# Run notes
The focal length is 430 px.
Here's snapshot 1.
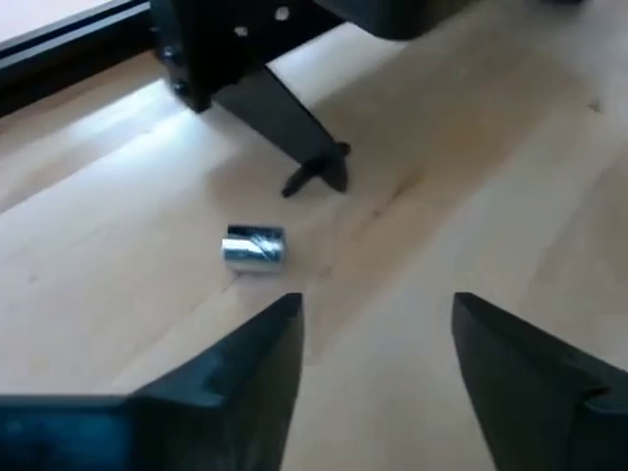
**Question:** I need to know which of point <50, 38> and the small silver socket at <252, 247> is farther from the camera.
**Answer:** point <50, 38>

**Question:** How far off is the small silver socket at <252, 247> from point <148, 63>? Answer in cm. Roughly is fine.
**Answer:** 14

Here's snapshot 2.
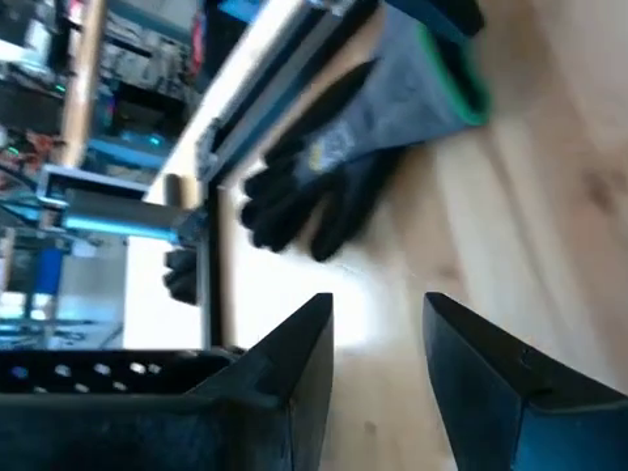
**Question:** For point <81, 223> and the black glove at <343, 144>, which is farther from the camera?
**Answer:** point <81, 223>

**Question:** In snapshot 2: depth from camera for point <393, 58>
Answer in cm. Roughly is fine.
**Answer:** 27

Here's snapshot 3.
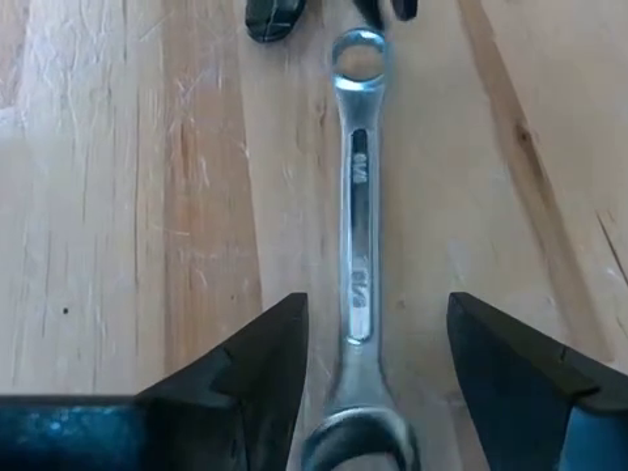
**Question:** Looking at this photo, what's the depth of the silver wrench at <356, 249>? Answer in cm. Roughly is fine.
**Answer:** 12

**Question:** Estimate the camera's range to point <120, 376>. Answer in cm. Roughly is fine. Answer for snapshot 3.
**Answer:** 12

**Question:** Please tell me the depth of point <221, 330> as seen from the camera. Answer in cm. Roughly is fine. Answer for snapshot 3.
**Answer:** 12

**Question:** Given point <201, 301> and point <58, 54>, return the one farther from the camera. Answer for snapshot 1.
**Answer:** point <58, 54>

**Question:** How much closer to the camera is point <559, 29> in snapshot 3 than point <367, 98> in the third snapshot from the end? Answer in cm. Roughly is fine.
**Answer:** 8

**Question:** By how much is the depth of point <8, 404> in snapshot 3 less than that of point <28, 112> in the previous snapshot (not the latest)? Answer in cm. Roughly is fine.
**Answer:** 306

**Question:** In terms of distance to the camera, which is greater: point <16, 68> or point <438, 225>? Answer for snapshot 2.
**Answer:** point <16, 68>

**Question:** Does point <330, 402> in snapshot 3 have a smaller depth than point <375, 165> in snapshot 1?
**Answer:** yep

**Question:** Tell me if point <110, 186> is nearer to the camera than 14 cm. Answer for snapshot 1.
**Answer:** nope

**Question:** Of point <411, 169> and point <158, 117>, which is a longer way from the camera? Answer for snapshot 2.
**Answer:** point <158, 117>

